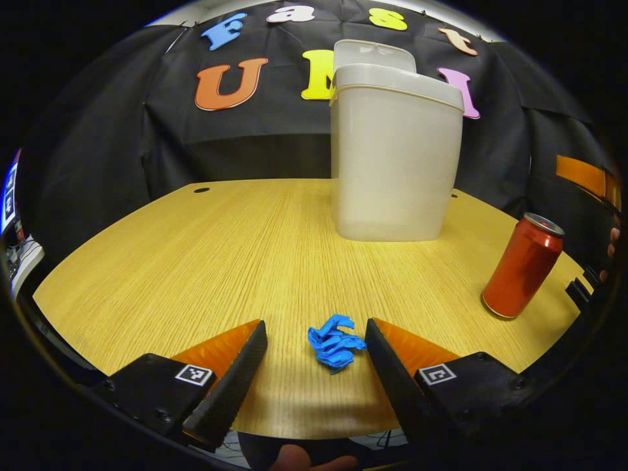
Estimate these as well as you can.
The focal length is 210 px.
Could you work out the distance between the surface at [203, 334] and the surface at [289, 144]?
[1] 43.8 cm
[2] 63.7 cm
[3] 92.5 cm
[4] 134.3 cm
2
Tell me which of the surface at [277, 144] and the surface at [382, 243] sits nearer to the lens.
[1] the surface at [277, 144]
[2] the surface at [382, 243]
2
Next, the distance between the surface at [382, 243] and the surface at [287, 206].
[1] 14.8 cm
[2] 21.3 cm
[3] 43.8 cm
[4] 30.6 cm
2
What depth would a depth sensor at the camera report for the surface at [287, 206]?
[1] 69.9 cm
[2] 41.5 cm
2
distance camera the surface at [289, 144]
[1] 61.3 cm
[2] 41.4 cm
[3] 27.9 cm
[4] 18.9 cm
1
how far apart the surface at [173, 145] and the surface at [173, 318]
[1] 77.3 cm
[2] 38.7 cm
1
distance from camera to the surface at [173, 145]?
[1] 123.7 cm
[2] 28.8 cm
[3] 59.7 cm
3
